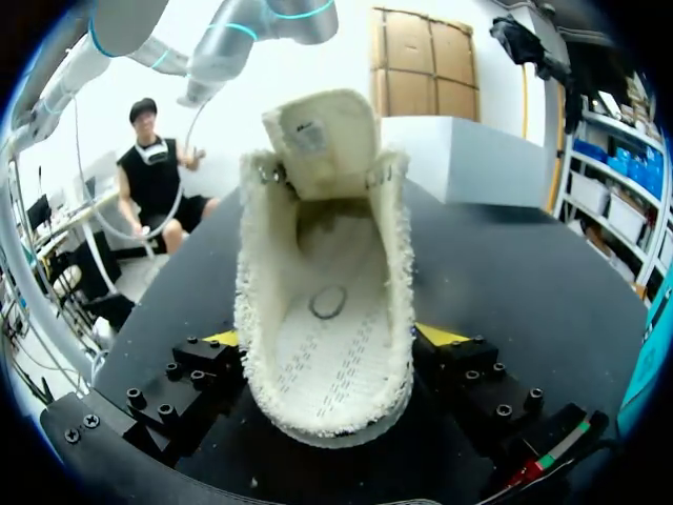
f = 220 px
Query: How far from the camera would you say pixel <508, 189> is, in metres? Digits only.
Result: 0.323
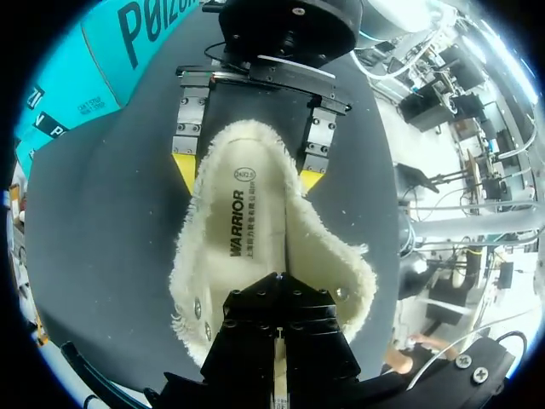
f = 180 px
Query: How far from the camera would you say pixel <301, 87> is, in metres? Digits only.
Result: 0.106
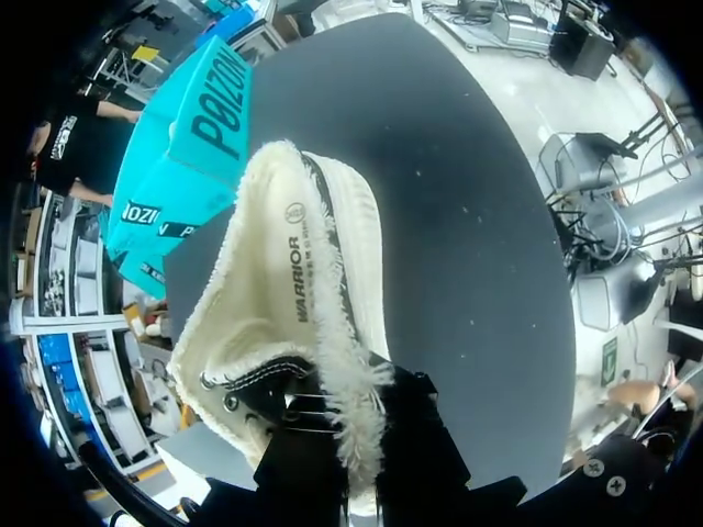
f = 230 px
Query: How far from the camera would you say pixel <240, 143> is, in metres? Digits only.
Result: 0.294
